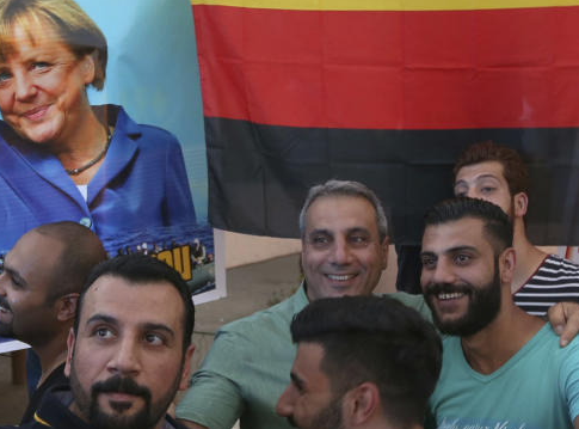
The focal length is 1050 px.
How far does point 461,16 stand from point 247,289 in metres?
6.84

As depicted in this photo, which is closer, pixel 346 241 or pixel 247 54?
pixel 346 241

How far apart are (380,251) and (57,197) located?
1.49 meters

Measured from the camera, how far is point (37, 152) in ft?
12.5

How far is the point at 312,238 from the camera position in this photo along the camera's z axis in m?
2.83

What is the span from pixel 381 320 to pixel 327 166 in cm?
186

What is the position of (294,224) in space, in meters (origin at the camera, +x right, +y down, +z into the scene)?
(0.02, 0.03, 3.87)

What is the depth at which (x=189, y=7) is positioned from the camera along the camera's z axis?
13.1 ft

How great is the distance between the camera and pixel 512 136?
150 inches

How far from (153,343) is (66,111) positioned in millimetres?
2017

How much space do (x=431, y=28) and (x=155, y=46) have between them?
103cm

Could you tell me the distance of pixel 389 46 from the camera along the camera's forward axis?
382cm

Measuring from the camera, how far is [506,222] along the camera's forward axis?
2.61 m

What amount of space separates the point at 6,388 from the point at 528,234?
371 cm

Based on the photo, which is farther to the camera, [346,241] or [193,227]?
[193,227]

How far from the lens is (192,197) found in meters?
4.04

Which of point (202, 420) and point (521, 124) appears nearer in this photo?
point (202, 420)

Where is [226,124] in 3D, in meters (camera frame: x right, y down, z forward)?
(-0.24, -0.33, 3.91)

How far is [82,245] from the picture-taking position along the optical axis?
2986mm

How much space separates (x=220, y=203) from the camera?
13.0ft

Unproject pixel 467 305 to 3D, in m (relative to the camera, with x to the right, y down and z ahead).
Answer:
(0.41, 0.21, 2.46)
